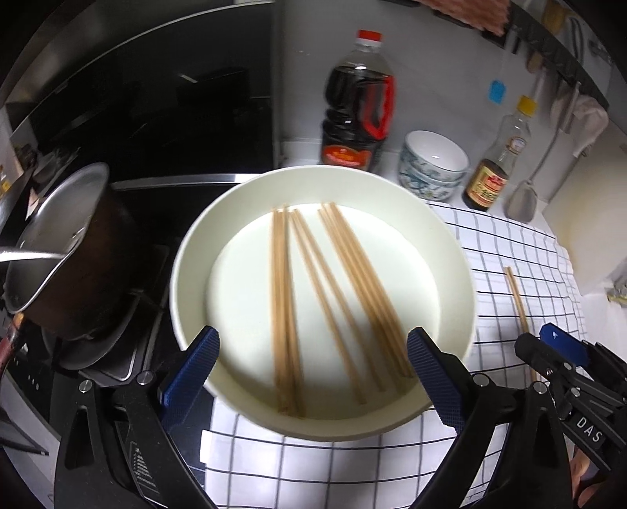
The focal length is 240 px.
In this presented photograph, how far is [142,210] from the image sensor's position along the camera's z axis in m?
0.347

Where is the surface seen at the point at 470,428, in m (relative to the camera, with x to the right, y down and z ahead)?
(0.043, 0.046, 0.043)

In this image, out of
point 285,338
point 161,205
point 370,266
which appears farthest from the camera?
point 161,205

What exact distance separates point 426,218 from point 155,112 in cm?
43.7

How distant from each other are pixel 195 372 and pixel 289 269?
0.188 metres

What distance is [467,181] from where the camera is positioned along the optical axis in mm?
414

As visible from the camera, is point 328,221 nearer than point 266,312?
No

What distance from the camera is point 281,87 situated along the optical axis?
316 millimetres

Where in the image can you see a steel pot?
[59,247]

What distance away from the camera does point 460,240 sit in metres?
0.338

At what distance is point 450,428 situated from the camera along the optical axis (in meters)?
0.185

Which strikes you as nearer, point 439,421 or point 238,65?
point 439,421

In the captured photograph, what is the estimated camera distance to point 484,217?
0.354 meters

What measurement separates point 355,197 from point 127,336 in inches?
13.56

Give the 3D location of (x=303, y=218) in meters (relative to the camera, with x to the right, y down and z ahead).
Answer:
(-0.012, -0.056, 0.305)

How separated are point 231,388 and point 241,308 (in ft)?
0.286

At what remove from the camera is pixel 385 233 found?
304mm

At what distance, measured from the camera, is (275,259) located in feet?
0.876

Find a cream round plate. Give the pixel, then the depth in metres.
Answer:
[451, 250], 0.239 metres
